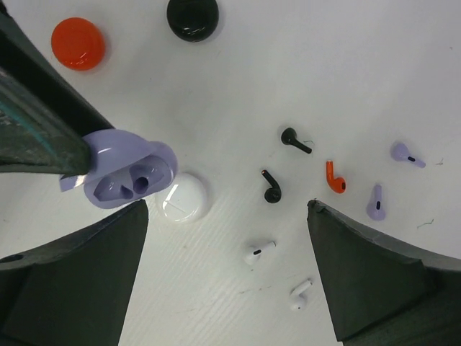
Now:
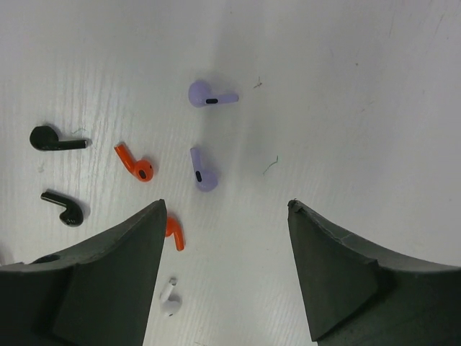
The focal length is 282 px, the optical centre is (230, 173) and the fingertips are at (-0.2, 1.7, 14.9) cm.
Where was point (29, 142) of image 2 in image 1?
[280, 134]
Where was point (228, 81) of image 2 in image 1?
[420, 151]
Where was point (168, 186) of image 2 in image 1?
[348, 203]
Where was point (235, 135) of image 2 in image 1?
[410, 190]
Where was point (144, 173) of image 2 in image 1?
[336, 187]
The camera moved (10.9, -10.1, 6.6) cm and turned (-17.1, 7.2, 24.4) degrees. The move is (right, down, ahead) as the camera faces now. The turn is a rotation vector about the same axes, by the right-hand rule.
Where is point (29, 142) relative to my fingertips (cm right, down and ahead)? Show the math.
Match in image 1: (280, 134)
Lens distortion: small
Corrected for the turn = (280, 134) rotated by (17.1, -7.2, -24.4) degrees = (207, 33)
Shift in x = 207 - 29 = 178 px
Pixels from centre = 207 - 230 = -23 px
Depth = (focal length * move right - pixels from centre * move ahead) / shift = (282 * 10.9 - (-23) * 6.6) / 178 = (3073.8 - (-151.8)) / 178 = 3225.6 / 178 = 18.1 cm
Right of the camera = (x - centre x) * depth / focal length = (29 - 230) * 18.1 / 282 = -12.9 cm
Down from the camera = (y - centre y) * depth / focal length = (142 - 173) * 18.1 / 282 = -2.0 cm
Offset = (right, down, depth) - fingertips = (-12.9, -2.0, 18.1) - (-0.2, 1.7, 14.9) = (-12.7, -3.7, 3.2) cm
Between the fingers? no
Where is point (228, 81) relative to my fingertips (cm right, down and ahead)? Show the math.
Match in image 1: (420, 151)
Lens distortion: small
Corrected for the turn = (420, 151) rotated by (17.1, -7.2, -24.4) degrees = (346, -6)
Shift in x = 346 - 228 = 118 px
Pixels from centre = 346 - 230 = 116 px
Depth = (focal length * move right - pixels from centre * move ahead) / shift = (282 * 10.9 - 116 * 6.6) / 118 = (3073.8 - 765.6) / 118 = 2308.2 / 118 = 19.6 cm
Right of the camera = (x - centre x) * depth / focal length = (228 - 230) * 19.6 / 282 = -0.1 cm
Down from the camera = (y - centre y) * depth / focal length = (81 - 173) * 19.6 / 282 = -6.4 cm
Offset = (right, down, depth) - fingertips = (-0.1, -6.4, 19.6) - (-0.2, 1.7, 14.9) = (0.1, -8.1, 4.7) cm
Between the fingers? no
